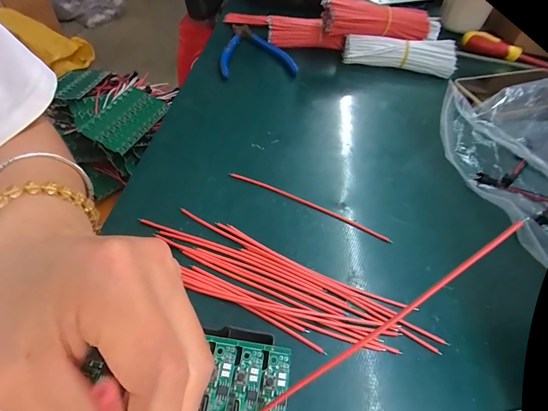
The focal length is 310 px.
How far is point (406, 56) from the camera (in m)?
0.395
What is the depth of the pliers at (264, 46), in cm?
42.6
